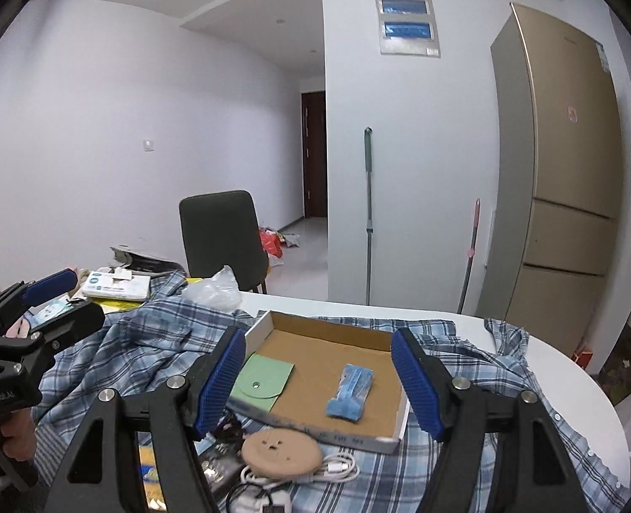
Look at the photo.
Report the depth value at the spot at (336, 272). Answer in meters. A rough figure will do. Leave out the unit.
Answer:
1.6
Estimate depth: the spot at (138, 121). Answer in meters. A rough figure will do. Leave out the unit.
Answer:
1.3
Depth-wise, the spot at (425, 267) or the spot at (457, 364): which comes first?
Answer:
spot at (457, 364)
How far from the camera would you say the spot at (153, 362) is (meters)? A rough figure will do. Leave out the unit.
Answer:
0.3
